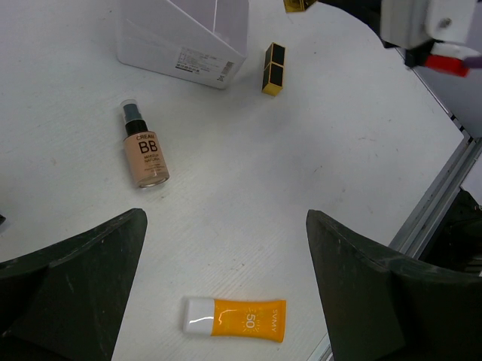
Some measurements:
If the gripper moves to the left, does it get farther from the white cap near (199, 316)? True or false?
False
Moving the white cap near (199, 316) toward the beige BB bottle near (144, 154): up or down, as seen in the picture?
up
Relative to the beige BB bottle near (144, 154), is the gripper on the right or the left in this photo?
right
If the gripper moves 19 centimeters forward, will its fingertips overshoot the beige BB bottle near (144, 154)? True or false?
True
